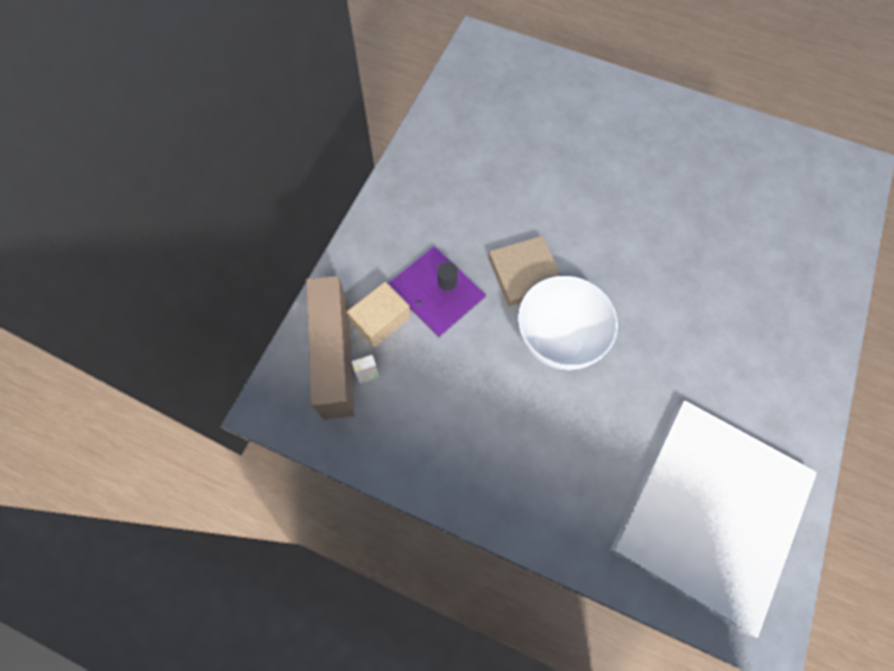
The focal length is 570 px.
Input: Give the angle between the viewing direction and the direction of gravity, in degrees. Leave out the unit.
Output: 22
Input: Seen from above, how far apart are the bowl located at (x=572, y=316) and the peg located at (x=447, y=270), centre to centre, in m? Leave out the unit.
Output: 0.208
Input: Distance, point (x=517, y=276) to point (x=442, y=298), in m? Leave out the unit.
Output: 0.132
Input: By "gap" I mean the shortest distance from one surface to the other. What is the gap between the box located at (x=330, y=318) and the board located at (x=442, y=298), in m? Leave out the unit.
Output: 0.071
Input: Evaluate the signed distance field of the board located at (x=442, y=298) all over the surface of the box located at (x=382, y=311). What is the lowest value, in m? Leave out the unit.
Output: 0.009
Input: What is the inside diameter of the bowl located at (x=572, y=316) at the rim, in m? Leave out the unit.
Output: 0.147
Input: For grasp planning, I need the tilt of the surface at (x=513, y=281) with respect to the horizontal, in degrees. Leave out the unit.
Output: 0
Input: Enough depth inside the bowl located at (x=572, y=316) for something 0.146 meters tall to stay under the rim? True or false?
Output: false
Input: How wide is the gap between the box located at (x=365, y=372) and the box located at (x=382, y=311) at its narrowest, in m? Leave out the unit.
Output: 0.033
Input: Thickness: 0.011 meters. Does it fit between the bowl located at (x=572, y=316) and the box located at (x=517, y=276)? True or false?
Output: true
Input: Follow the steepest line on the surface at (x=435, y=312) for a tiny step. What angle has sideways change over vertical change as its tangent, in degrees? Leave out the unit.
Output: 88
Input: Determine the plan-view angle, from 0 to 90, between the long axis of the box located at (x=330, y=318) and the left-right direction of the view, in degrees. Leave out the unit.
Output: 83
